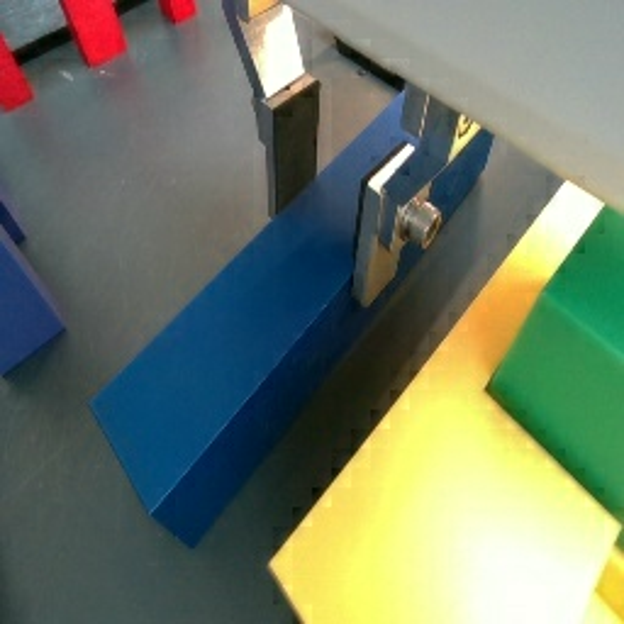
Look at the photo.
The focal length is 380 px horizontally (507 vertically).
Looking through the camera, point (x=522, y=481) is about 9 cm away.
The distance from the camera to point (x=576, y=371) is 8 cm.
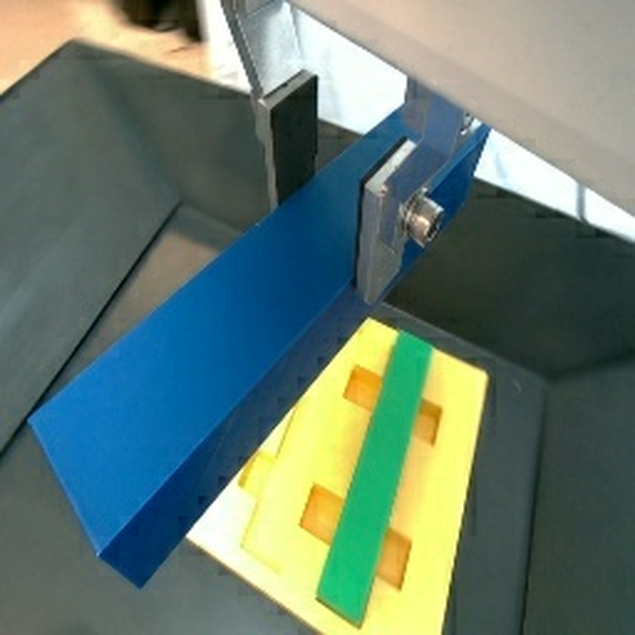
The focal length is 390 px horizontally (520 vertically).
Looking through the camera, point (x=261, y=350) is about 13 cm away.
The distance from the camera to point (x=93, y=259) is 50 cm.
